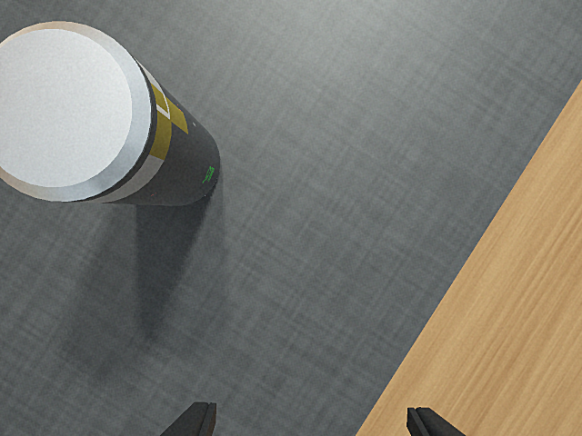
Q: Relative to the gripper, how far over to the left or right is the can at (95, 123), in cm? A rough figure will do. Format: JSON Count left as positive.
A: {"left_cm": 6}
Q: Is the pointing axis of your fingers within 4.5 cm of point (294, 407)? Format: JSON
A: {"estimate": false}
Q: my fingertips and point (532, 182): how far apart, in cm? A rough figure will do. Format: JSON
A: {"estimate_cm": 21}
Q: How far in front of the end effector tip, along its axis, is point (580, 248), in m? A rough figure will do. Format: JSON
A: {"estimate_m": 0.13}
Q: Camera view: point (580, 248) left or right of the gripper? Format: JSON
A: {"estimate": "right"}
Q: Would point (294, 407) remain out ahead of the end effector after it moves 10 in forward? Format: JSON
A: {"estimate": false}
